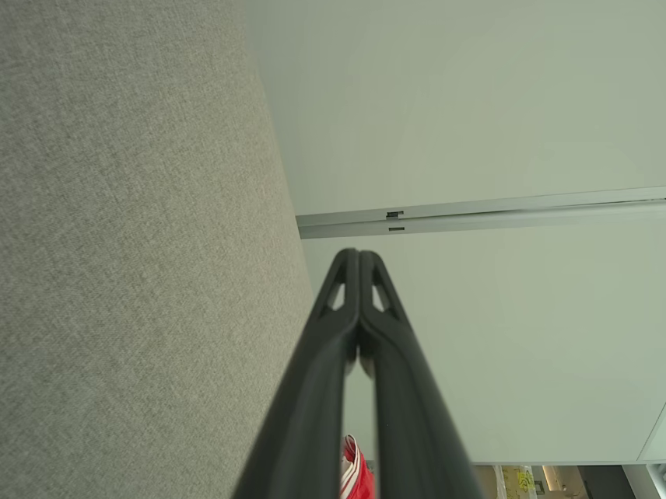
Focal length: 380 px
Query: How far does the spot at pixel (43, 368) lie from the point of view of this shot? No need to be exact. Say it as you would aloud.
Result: six inches
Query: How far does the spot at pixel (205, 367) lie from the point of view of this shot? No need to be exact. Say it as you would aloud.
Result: ten inches
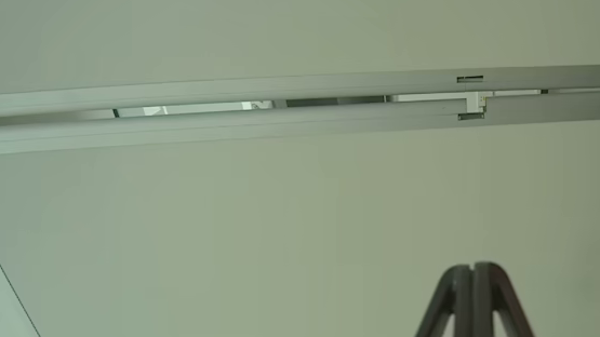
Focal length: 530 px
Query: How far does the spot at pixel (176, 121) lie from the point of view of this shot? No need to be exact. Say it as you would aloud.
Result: twenty-three inches
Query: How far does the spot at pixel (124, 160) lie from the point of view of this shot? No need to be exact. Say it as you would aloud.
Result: twenty-four inches
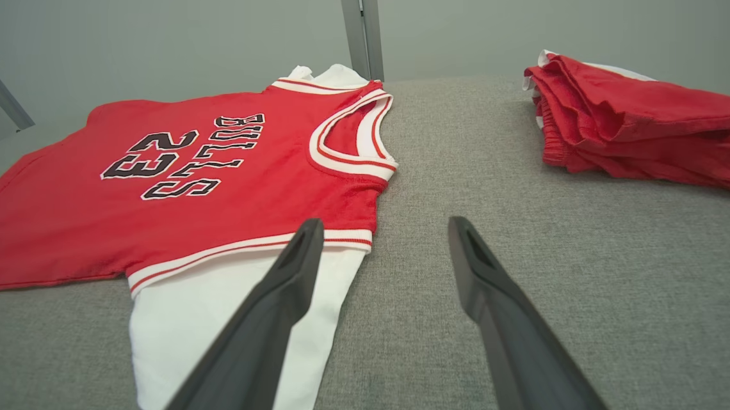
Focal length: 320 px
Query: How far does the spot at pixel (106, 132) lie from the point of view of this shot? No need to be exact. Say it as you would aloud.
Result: fifteen inches
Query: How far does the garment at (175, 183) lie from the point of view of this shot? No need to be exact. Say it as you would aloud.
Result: eleven inches
